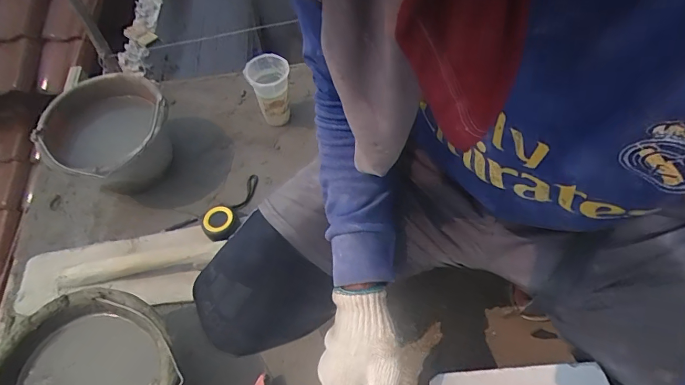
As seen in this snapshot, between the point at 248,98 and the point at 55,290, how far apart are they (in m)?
0.56

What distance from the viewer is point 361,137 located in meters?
0.37

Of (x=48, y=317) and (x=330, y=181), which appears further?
(x=48, y=317)

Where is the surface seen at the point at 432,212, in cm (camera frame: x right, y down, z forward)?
(11.1, 2.5, 51.8)

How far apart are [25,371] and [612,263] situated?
0.77m

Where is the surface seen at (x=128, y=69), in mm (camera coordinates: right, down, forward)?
(-637, -367, 1239)

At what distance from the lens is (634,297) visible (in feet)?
1.50

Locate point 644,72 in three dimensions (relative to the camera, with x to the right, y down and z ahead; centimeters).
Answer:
(14.8, -5.9, 20.4)

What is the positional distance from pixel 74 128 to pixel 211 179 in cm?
27.3

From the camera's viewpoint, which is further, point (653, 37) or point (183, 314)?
point (183, 314)

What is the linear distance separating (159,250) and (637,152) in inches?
30.15

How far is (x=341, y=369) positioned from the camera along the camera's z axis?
42.8 centimetres

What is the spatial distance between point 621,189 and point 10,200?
2.57 metres

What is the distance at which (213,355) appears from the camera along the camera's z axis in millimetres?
700

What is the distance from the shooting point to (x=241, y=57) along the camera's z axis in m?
2.72

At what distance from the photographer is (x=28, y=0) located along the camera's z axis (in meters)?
1.89

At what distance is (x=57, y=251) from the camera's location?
78.3cm

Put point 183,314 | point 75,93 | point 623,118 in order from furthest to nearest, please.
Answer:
point 75,93 → point 183,314 → point 623,118

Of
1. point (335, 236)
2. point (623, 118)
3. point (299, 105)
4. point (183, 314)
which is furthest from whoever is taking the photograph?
point (299, 105)

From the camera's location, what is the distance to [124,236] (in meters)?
0.83

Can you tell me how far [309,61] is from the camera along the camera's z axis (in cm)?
44.2

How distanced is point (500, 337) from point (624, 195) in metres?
0.52

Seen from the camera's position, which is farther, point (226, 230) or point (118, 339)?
point (226, 230)
